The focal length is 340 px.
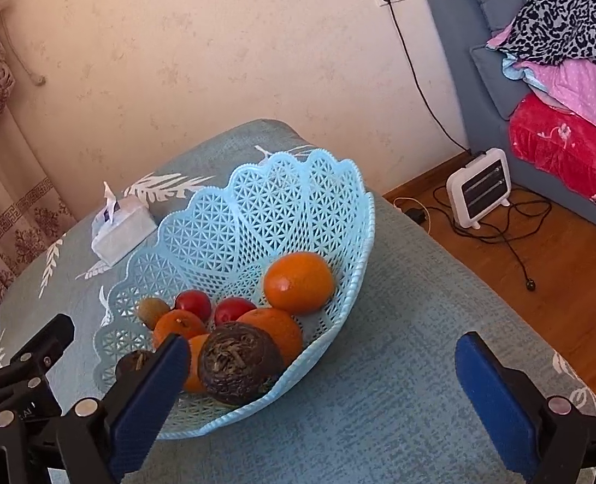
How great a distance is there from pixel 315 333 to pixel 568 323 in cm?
95.4

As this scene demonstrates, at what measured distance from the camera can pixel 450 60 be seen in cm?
123.7

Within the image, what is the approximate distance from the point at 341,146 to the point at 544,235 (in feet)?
2.963

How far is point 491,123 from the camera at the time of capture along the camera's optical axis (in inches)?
48.58

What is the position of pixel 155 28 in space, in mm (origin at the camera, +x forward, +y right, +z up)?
(964, -529, 769)

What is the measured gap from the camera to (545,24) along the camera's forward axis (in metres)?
0.806

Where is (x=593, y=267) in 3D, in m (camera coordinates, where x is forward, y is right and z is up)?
(0.786, 0.966, -0.085)

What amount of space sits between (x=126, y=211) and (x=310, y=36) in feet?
3.490

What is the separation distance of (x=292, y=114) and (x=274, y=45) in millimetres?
293

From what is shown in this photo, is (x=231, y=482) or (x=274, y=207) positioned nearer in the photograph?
(x=231, y=482)

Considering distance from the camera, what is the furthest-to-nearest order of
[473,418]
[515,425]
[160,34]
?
[160,34] > [473,418] > [515,425]

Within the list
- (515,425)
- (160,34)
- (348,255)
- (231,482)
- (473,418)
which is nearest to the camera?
(515,425)

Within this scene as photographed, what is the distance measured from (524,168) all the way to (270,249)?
1.324 m

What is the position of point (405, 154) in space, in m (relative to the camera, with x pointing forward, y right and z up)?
(1.464, 0.493, 0.404)

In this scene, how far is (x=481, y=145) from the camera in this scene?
1387 millimetres

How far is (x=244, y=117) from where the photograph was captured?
4.001 feet

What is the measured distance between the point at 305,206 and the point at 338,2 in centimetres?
123.5

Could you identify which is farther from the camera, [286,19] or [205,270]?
[286,19]

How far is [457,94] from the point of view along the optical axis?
133.8 cm

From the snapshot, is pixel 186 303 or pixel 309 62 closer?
pixel 186 303

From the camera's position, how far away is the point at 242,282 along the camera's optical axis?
25.8 cm

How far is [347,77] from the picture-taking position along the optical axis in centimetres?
123.5

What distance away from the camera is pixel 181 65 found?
105.9 cm
